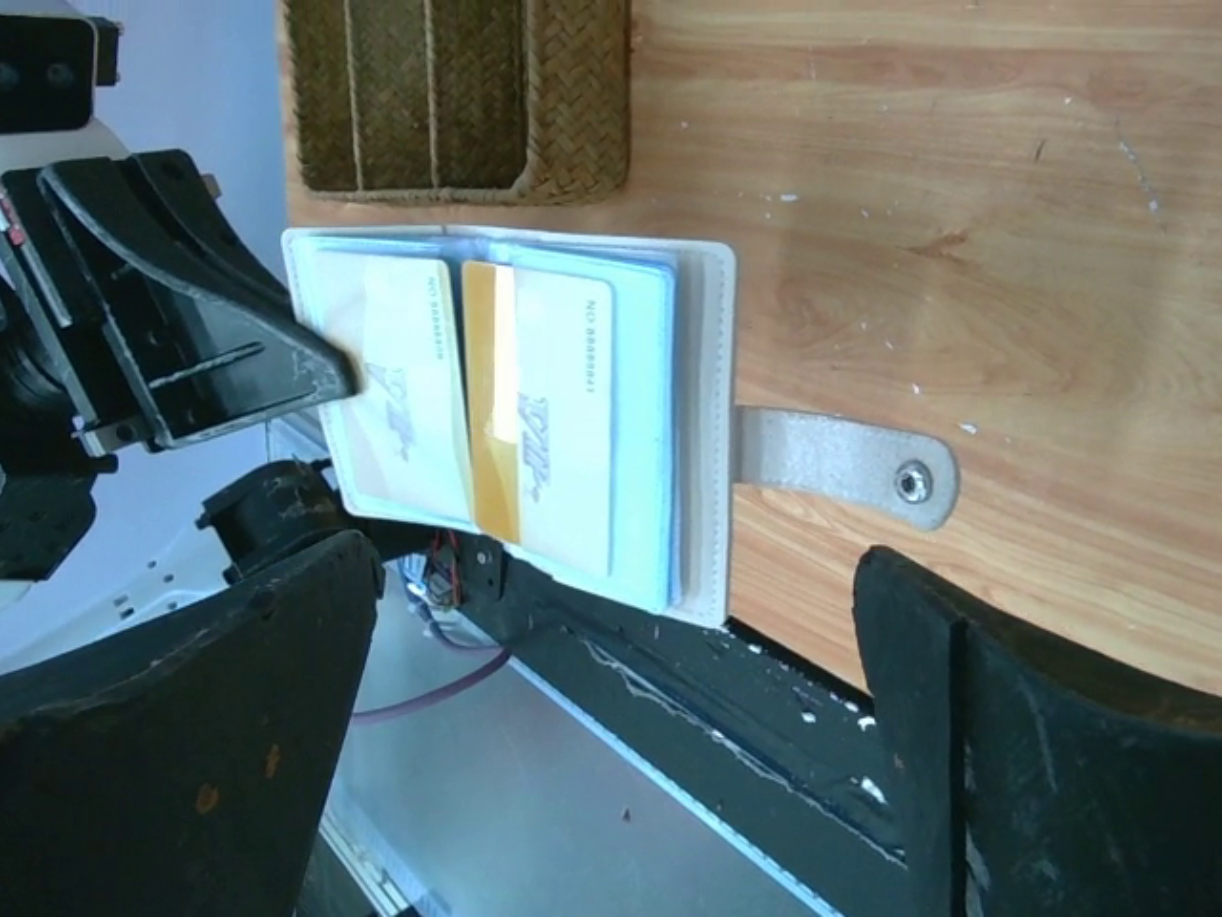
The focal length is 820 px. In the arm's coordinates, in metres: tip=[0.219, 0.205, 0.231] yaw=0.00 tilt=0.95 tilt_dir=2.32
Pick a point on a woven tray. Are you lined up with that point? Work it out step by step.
Woven tray: pixel (459, 94)
Where the gripper would land if it went straight down: (827, 475)
Error right in the image ≈ -0.288 m
Error up in the image ≈ 0.136 m
Image right, in the arm's axes = (cos(yaw), sin(yaw)) = (cos(0.00), sin(0.00)) = (1.000, 0.000)
Image up, in the arm's axes = (-sin(yaw), cos(yaw)) = (0.000, 1.000)
Move = error right * image right + error up * image up = -0.288 * (1.000, 0.000) + 0.136 * (0.000, 1.000) = (-0.288, 0.136) m
Goal = tip + move = (0.219, 0.205) + (-0.288, 0.136) = (-0.069, 0.341) m
Distance to move = sqrt((-0.288)^2 + 0.136^2) = 0.318 m
Lined up (within 0.02 m)? 0.318 >= 0.02, so no
